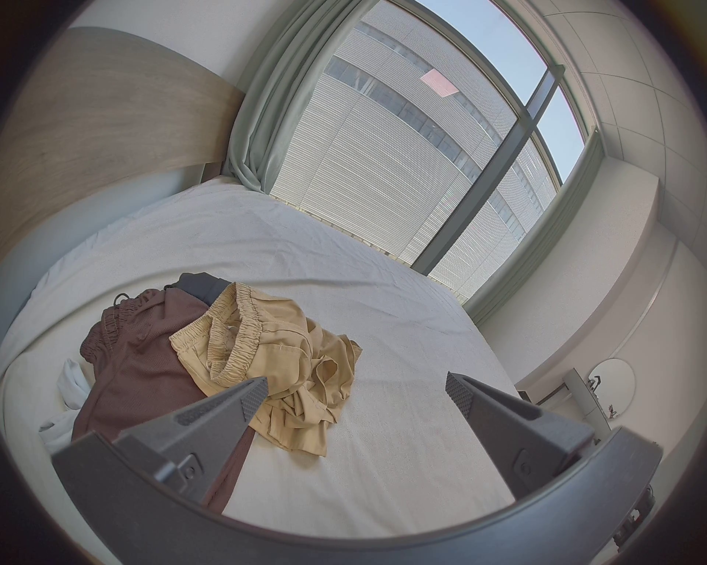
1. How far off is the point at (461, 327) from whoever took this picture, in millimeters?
1067
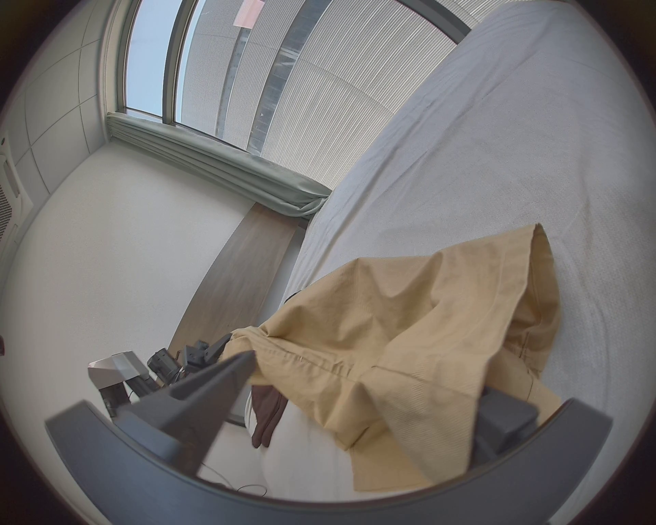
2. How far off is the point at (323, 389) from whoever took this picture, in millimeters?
176
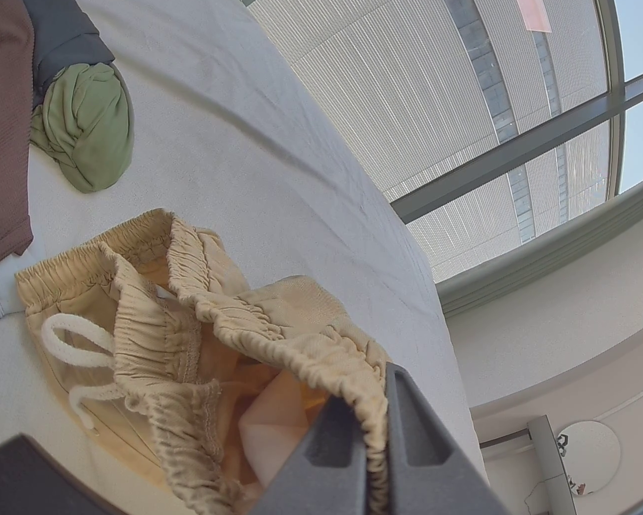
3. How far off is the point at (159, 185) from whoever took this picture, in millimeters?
260
